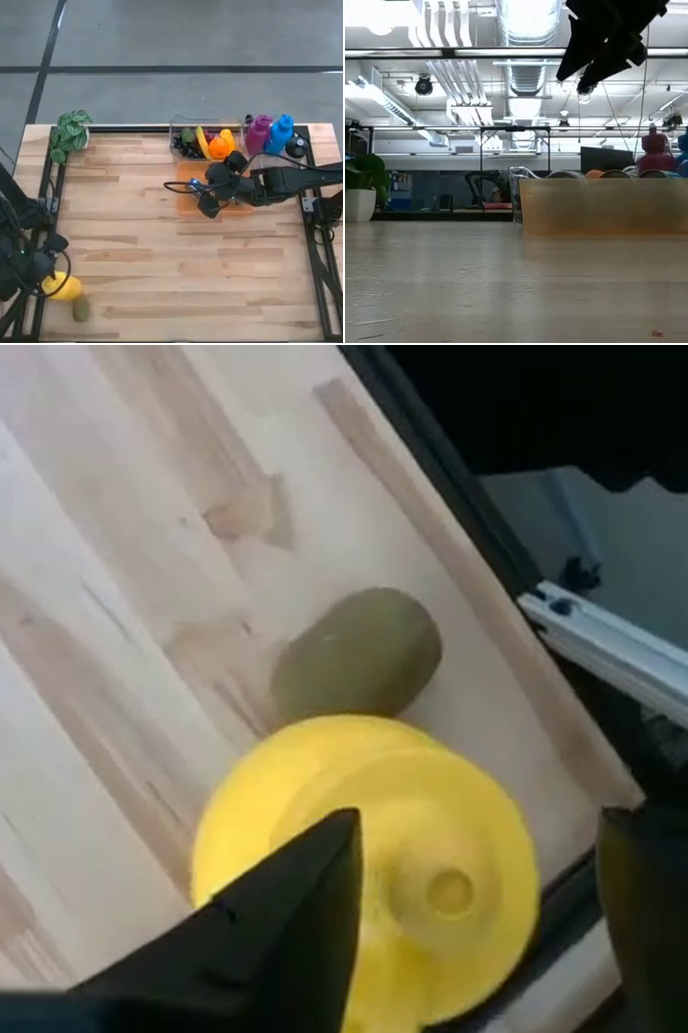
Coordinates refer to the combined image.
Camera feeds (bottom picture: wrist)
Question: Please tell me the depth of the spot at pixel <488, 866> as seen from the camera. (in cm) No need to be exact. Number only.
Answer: 12

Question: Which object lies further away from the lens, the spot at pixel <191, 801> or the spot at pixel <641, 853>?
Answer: spot at pixel <191, 801>

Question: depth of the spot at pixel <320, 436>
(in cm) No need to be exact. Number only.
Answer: 33

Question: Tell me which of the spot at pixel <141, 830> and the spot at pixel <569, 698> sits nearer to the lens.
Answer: spot at pixel <141, 830>

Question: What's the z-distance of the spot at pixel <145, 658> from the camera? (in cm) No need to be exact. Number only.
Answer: 29

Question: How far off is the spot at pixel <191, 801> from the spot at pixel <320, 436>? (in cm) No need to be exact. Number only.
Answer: 17

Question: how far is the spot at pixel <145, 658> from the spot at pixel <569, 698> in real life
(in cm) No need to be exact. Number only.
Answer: 18

